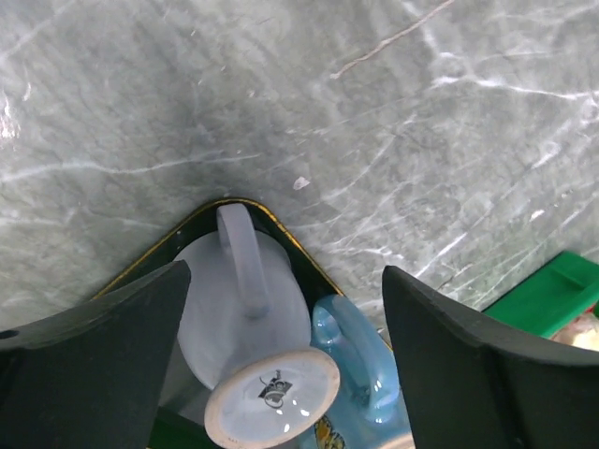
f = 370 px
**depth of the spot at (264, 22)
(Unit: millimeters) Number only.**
186

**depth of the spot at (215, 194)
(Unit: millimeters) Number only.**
219

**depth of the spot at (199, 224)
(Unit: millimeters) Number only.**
216

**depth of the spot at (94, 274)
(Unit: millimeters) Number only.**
214

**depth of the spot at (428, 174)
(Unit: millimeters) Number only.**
274

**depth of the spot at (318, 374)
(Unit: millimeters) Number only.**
174

